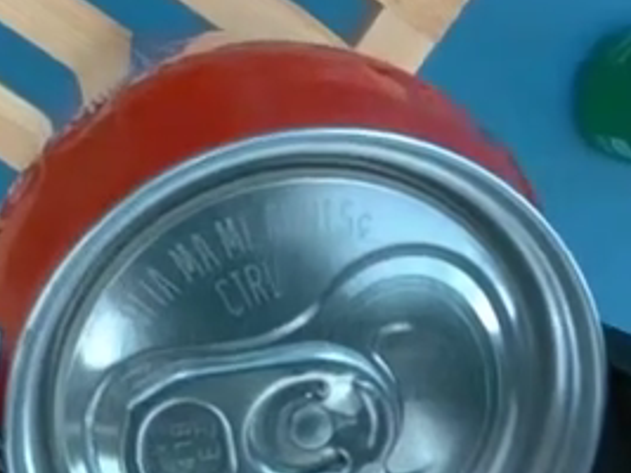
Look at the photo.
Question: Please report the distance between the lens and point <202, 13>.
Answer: 17.0 cm

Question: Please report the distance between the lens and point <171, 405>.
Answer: 7.5 cm

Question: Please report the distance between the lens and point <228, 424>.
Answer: 7.7 cm

